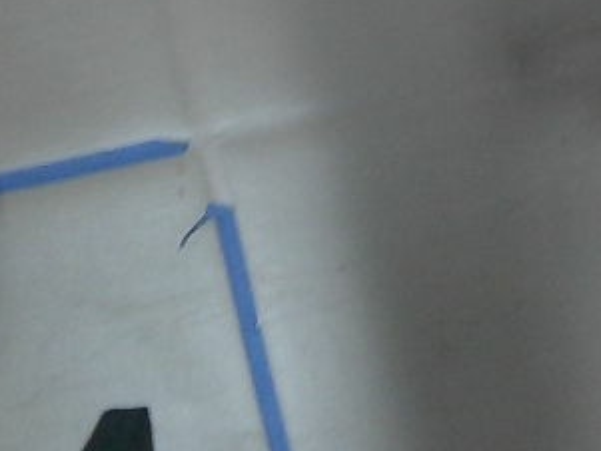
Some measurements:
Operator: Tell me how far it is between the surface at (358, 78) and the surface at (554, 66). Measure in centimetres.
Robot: About 8.7 cm.
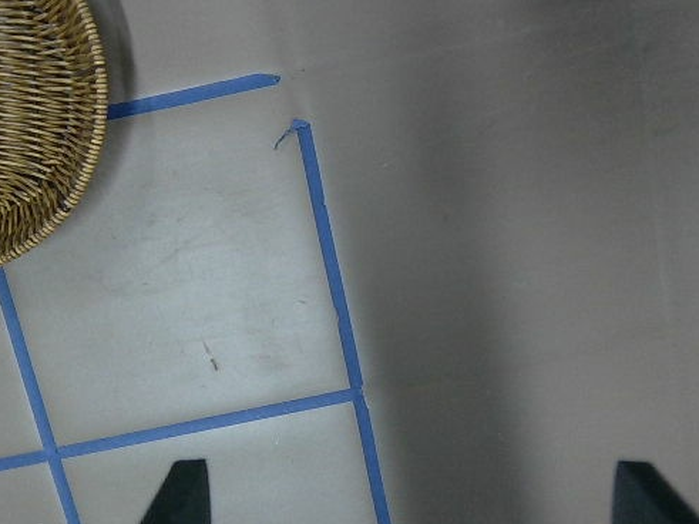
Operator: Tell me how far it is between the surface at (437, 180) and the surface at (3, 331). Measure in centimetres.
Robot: About 33.5 cm.
